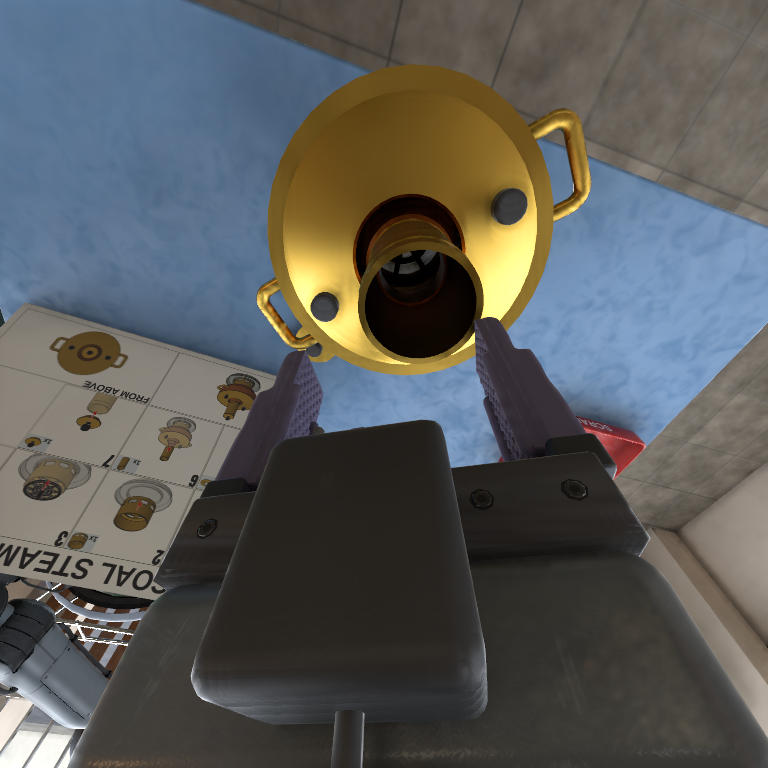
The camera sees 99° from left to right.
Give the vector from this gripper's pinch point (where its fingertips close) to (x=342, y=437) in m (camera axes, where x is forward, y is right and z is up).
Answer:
(-0.101, -0.011, -0.021)

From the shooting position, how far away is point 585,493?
2.44 inches

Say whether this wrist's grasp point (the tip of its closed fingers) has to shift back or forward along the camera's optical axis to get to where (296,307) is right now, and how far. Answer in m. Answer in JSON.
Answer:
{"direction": "forward", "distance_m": 0.128}

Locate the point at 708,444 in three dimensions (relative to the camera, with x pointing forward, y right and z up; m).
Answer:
(1.596, 1.597, -0.298)

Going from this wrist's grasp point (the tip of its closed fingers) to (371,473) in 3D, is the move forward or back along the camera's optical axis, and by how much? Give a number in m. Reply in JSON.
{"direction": "back", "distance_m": 0.109}

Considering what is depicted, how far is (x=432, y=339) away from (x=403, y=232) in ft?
0.188

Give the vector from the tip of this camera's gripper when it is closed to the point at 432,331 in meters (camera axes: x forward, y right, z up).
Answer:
(0.030, 0.024, 0.018)

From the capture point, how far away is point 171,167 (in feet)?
1.205

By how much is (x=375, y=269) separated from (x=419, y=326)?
6.5 centimetres

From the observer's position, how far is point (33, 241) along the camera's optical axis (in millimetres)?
413

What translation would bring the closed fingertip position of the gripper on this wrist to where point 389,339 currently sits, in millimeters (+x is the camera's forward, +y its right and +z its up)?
(16, -1, 12)

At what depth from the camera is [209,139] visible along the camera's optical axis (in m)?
0.353

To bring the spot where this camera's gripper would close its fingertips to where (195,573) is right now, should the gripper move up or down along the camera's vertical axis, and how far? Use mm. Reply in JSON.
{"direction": "down", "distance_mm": 50}

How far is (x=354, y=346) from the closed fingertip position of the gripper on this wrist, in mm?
150

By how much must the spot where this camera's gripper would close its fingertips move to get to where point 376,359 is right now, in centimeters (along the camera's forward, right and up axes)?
(15.3, -1.1, 1.2)

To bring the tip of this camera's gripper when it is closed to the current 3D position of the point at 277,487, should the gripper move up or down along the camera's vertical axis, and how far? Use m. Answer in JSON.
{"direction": "down", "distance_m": 0.028}

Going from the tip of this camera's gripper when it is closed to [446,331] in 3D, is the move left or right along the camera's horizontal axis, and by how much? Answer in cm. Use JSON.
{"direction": "right", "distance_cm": 3.0}

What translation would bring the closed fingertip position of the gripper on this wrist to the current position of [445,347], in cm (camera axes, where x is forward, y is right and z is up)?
(0.7, 2.7, 0.7)

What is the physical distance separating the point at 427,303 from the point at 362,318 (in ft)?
0.293

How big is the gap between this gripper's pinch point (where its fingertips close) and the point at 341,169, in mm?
157
